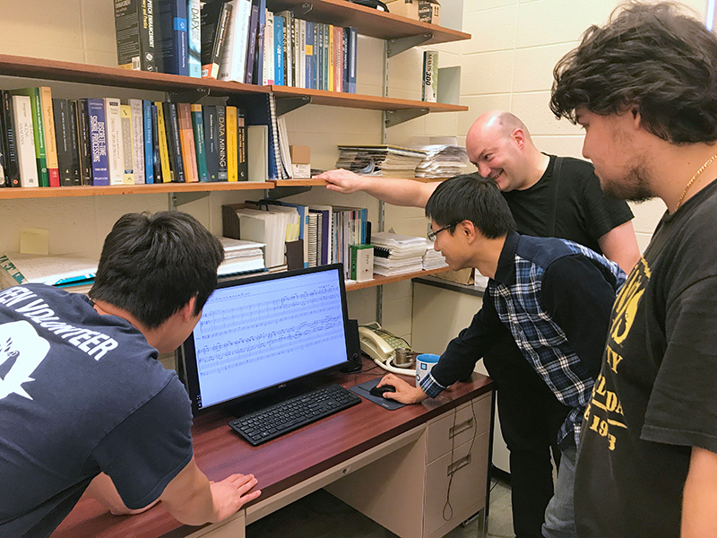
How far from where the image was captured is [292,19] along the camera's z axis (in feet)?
6.64

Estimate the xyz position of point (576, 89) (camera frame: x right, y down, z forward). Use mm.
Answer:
(353, -291, 903)

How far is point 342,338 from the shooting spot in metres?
2.18

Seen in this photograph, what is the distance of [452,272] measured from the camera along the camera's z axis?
9.59 ft

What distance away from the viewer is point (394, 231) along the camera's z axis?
2.97 metres

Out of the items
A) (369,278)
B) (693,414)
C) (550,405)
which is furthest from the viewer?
(369,278)

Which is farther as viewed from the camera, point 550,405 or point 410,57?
point 410,57

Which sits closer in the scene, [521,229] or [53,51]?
[53,51]

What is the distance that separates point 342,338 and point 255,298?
0.44m

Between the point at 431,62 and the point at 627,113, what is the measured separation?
1966 mm

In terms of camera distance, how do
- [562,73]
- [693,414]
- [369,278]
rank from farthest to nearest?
1. [369,278]
2. [562,73]
3. [693,414]

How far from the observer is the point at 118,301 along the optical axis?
3.54 ft

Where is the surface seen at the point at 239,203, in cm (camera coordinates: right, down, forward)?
(-47, -26, 223)

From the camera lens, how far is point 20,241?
1.71 metres

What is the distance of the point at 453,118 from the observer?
124 inches

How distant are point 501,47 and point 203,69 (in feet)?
5.83

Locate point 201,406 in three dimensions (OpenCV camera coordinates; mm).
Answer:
(-492, 431, 1746)

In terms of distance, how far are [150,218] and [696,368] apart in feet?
3.38

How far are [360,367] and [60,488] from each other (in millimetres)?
1424

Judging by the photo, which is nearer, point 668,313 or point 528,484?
point 668,313

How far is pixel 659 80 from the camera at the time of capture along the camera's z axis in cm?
81

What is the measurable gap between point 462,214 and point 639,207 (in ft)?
4.27

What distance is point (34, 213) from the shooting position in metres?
1.74
